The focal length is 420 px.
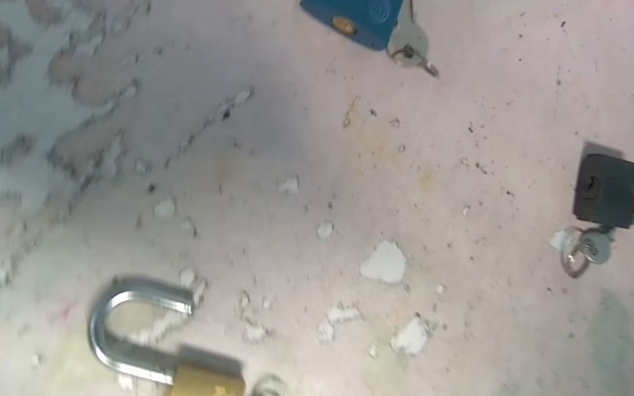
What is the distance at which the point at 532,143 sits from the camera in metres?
0.21

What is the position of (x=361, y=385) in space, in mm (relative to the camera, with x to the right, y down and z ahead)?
(19, 76, 185)

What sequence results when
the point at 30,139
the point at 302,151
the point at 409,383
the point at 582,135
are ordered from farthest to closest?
1. the point at 582,135
2. the point at 409,383
3. the point at 302,151
4. the point at 30,139

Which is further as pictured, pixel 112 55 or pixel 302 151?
pixel 302 151

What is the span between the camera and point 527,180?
21.1cm

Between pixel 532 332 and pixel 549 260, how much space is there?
0.114 feet

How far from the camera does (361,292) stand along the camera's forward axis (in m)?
0.18

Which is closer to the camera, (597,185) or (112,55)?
(112,55)

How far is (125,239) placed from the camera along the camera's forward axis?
0.15m

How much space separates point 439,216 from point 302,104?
0.08 metres

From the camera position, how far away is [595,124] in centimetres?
22.5

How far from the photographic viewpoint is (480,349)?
0.680 feet

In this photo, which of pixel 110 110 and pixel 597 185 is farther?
pixel 597 185

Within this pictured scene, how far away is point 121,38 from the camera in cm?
14.3

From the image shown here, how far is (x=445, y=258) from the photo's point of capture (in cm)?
19.7

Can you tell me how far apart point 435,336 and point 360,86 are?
0.11m

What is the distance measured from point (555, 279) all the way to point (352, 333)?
0.377 feet

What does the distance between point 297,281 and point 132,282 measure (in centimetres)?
6.3

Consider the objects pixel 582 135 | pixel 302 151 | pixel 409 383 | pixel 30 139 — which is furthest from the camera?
pixel 582 135

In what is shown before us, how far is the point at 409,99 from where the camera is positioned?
0.607 ft

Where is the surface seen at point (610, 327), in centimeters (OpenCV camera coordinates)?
(15.9, 6.6, 23.8)

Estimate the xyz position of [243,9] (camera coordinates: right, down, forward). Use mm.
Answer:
(-29, -67, 157)

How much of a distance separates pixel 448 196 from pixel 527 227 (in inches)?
1.94
